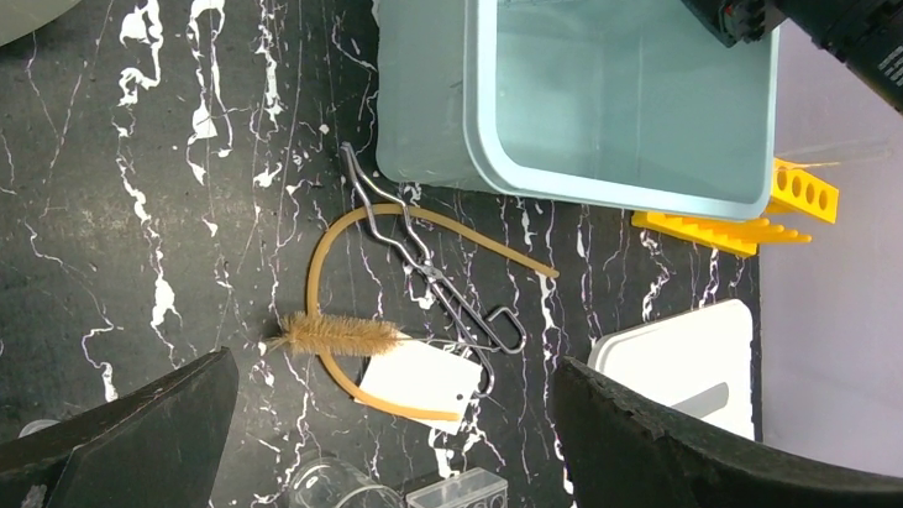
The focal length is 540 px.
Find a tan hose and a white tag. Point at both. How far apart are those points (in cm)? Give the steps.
Tan hose: at (383, 210), depth ≈ 38.6 cm
White tag: at (420, 377), depth ≈ 40.9 cm
Gap in the image plane ≈ 12.7 cm
Depth gap = 40.9 - 38.6 = 2.3 cm
Total distance = √(gap in the image plane² + depth gap²) = √(12.7² + 2.3²) = 12.9 cm
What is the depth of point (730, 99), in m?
0.416
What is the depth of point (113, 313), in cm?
30.3
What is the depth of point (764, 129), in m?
0.397
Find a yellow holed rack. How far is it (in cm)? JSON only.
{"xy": [806, 195], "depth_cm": 56.5}
